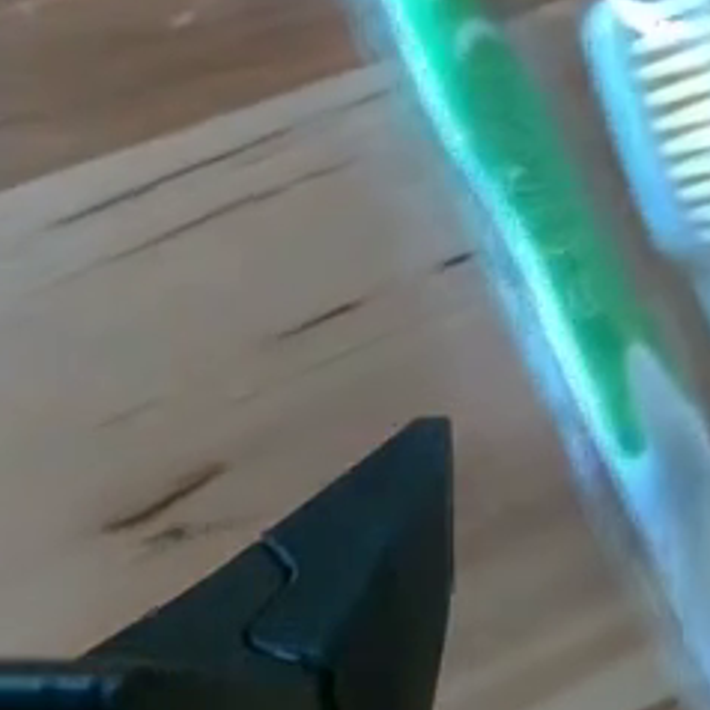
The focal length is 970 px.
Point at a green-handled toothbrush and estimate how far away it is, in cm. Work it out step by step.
Position in the image: (481, 99)
Edge pixels: (517, 270), (603, 228)
Apparent size = sqrt((603 - 517)**2 + (270 - 228)**2) = 96 px
Actual size ~ 1.1 cm
Distance from the camera = focal length * actual size / apparent size = 970 * 1.1 / 96 = 11.1 cm
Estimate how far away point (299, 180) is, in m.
0.10
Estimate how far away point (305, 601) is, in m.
0.06
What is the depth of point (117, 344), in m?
0.10
